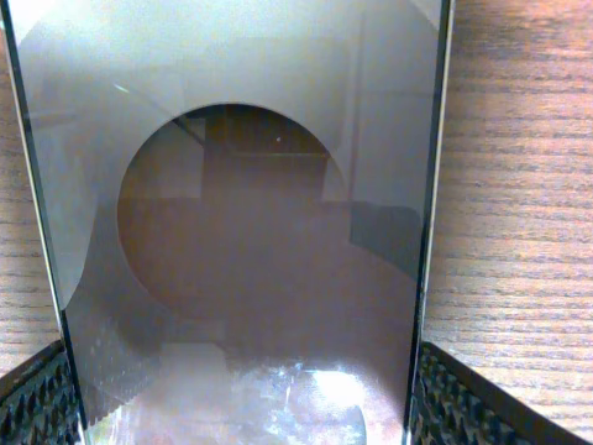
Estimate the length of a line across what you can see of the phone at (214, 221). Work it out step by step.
Actual size ≈ 7.9 cm
Edges: (40, 221), (430, 221)
Size in the image = 430 - 40 = 390 px
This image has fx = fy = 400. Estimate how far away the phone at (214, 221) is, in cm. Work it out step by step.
Distance from the camera = focal length * actual size / size in the image = 400 * 7.9 / 390 = 8.1 cm
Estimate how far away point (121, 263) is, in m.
0.083
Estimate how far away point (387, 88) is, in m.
0.072
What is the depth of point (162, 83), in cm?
7.2
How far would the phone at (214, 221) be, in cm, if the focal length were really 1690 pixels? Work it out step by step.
Distance from the camera = focal length * actual size / size in the image = 1690 * 7.9 / 390 = 34.2 cm
